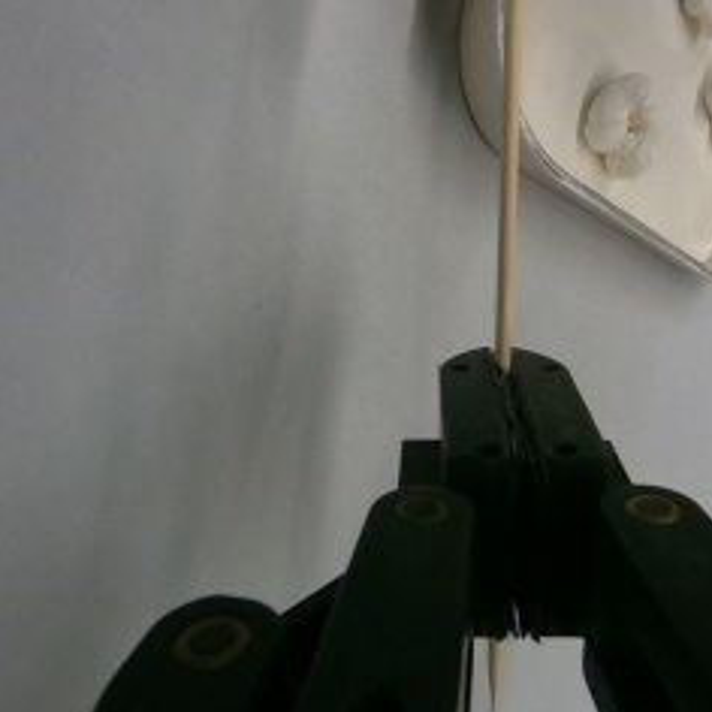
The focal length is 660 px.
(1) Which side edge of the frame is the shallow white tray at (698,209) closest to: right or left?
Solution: right
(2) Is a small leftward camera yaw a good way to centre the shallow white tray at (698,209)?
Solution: no
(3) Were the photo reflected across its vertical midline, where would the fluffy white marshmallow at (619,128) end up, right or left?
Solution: left
